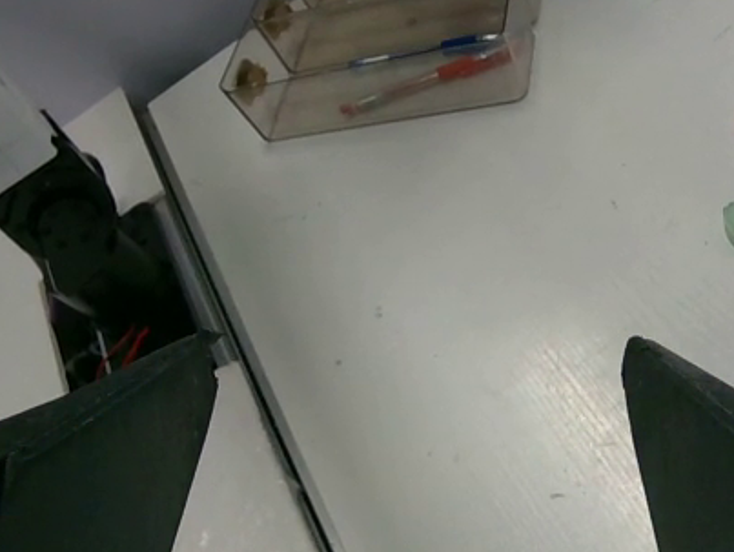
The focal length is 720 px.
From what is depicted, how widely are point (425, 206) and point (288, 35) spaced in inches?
9.88

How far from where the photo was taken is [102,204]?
47.1cm

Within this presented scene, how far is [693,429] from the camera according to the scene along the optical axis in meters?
0.103

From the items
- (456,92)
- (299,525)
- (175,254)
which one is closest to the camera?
(299,525)

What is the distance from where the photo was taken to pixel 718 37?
0.449 meters

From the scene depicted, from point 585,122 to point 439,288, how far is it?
14.9 centimetres

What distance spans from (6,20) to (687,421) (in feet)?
2.361

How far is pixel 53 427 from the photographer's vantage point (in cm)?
10.0

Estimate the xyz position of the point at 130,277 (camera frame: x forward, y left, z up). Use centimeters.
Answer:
(51.0, 16.1, -0.1)

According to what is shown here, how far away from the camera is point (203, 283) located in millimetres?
541

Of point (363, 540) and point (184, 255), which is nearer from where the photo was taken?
point (363, 540)

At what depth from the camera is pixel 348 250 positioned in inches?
19.56

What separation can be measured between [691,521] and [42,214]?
42.8cm

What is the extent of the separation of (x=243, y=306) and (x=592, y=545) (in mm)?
289

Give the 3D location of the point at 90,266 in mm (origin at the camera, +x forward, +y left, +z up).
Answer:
(479, 176, 6)

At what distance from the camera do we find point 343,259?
19.49 inches

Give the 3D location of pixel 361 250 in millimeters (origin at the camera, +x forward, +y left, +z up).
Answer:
(491, 3, 18)

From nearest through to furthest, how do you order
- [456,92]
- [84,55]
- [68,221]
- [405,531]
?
[405,531]
[68,221]
[456,92]
[84,55]

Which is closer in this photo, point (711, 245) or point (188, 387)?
point (188, 387)

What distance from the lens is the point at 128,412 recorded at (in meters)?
0.115

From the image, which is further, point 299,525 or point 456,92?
point 456,92

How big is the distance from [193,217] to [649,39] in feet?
1.226

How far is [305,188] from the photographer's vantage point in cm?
55.3
